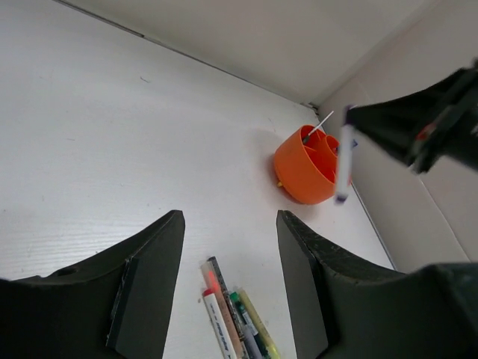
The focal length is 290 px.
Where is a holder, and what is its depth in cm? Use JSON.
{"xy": [306, 166], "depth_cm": 52.5}
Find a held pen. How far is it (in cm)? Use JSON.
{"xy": [343, 164], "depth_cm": 31.6}
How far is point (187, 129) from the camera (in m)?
0.50
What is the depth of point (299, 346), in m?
0.10
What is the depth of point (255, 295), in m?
0.41
